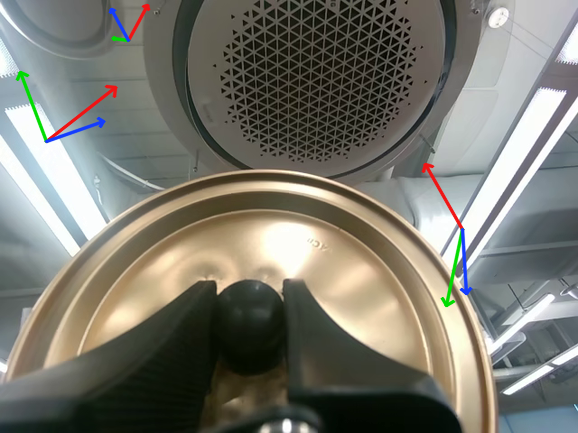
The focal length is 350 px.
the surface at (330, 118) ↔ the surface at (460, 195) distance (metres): 1.1
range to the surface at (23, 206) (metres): 1.6
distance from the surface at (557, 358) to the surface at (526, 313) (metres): 0.6
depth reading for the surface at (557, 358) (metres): 2.5
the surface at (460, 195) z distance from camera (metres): 1.8
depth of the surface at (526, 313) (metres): 2.2
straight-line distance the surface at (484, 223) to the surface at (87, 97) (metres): 2.1
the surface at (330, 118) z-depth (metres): 1.1
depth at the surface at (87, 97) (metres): 1.8
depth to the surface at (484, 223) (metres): 1.7
